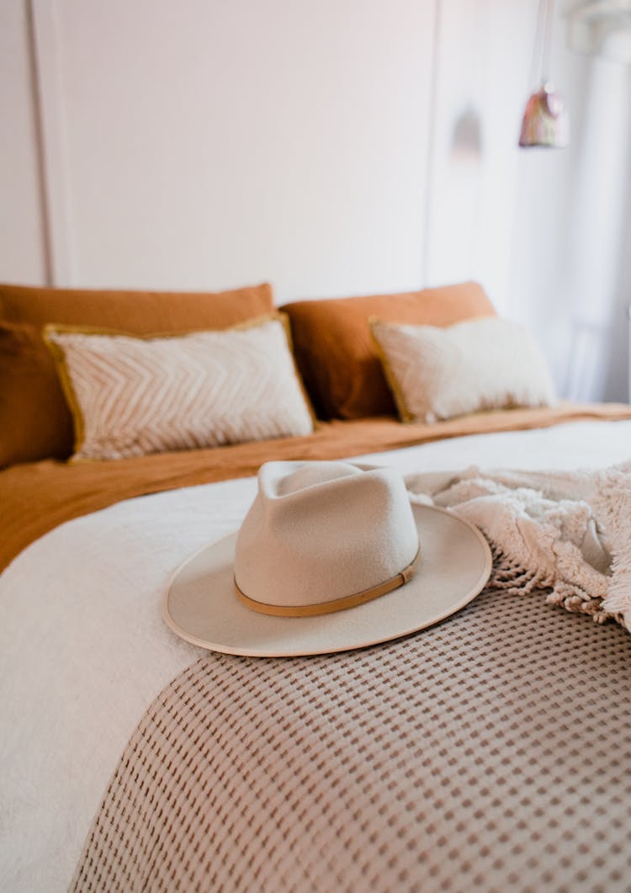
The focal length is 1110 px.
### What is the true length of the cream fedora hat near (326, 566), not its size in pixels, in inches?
Roughly 14.5 inches

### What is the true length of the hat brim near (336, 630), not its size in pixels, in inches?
Roughly 14.8 inches

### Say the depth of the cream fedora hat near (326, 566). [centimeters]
Roughly 124.9 centimeters

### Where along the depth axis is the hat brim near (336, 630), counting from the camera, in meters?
Roughly 1.225 meters

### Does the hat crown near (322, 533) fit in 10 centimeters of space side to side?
No

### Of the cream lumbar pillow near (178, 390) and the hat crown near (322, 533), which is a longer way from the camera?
The cream lumbar pillow

